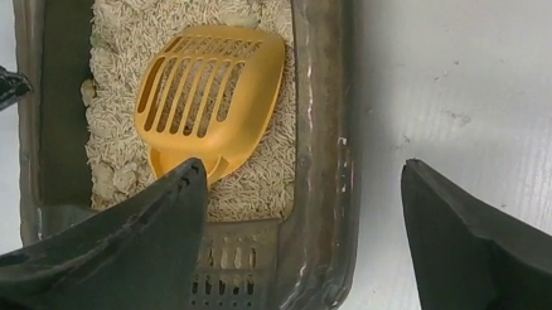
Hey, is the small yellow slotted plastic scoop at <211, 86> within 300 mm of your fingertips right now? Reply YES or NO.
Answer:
YES
